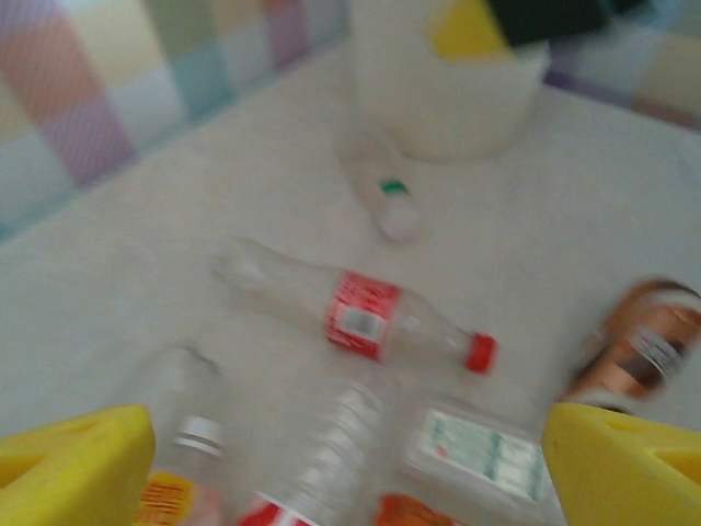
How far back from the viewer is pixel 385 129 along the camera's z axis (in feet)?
1.709

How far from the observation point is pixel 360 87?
0.519 m

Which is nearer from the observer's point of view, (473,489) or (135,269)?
(473,489)

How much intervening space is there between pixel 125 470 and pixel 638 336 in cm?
33.9

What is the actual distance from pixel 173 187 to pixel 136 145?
0.385ft

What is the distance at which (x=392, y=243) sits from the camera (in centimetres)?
44.3

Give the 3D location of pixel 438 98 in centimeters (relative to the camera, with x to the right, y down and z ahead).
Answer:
(10.0, -17.6, 45.5)

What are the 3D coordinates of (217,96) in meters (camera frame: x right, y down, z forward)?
(-0.188, -0.249, 0.636)

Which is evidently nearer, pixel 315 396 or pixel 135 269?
pixel 315 396

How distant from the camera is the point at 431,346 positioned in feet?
1.096

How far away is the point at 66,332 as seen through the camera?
390 mm

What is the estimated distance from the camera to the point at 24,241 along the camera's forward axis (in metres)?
0.464

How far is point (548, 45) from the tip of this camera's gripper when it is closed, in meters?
0.149

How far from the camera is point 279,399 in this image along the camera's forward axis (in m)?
0.344

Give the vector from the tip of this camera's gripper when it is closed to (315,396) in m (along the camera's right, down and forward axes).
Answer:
(-0.023, 0.071, 0.253)

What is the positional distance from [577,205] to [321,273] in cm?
30.5

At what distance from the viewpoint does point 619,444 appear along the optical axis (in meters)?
0.070

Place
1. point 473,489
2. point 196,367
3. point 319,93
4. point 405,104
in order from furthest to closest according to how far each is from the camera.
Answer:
point 319,93 > point 405,104 > point 196,367 > point 473,489

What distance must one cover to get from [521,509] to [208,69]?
622 mm

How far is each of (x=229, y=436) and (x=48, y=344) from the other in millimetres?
196

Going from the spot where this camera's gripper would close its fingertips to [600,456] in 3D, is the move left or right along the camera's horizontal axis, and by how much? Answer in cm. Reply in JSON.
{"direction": "right", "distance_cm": 4.4}

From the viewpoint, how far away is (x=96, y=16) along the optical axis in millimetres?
465

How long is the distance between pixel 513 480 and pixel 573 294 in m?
0.213

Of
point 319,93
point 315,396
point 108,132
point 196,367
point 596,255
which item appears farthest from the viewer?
point 319,93

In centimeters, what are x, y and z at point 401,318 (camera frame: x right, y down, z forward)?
(4.3, 4.1, 32.5)

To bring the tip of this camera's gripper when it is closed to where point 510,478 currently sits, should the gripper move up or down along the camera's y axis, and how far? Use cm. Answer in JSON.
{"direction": "down", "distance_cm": 9.0}

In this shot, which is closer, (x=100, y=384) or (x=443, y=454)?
(x=443, y=454)
